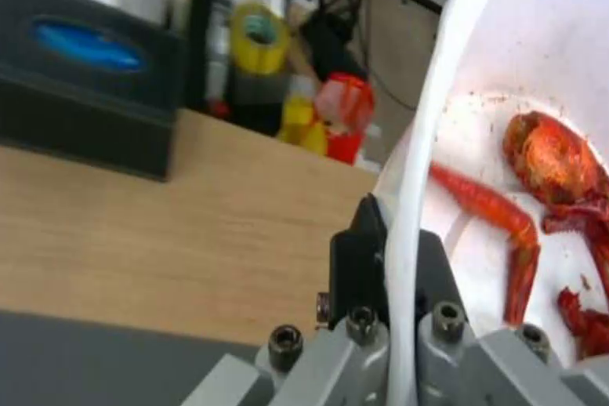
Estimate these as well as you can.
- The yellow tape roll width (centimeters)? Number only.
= 12.5
